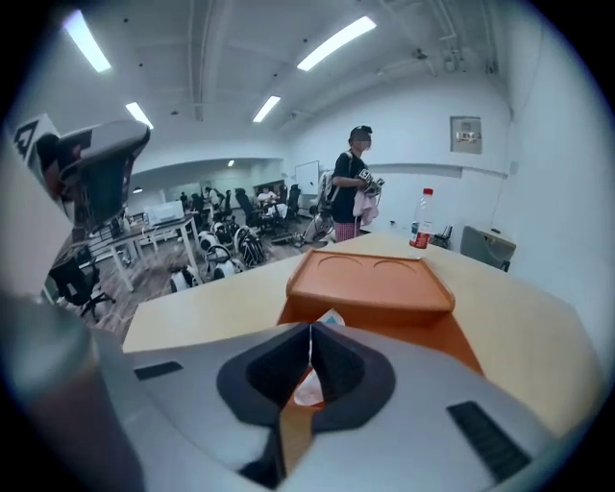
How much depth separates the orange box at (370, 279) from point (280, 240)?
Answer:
2.46 m
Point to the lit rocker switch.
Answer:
not in frame
